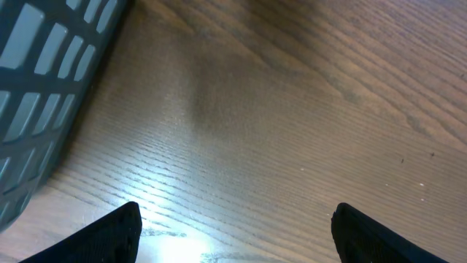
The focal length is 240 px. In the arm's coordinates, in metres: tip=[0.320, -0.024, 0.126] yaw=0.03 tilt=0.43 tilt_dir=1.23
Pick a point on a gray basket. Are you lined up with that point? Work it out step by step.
Gray basket: pixel (55, 31)
Where the gripper would land: (210, 158)
Gap right in the image ≈ -0.081 m
Gap up in the image ≈ 0.080 m
Image right, in the arm's axes = (cos(yaw), sin(yaw)) = (cos(0.03), sin(0.03)) = (1.000, 0.030)
Image up, in the arm's axes = (-sin(yaw), cos(yaw)) = (-0.030, 1.000)
Move = gap right × image right + gap up × image up = -0.081 × (1.000, 0.030) + 0.080 × (-0.030, 1.000) = (-0.083, 0.078) m
New position = tip + move = (0.320, -0.024) + (-0.083, 0.078) = (0.237, 0.054) m
Length of the move = √((-0.083)² + 0.078²) = 0.114 m
Lined up (within 0.02 m)? 0.114 ≥ 0.02, so no
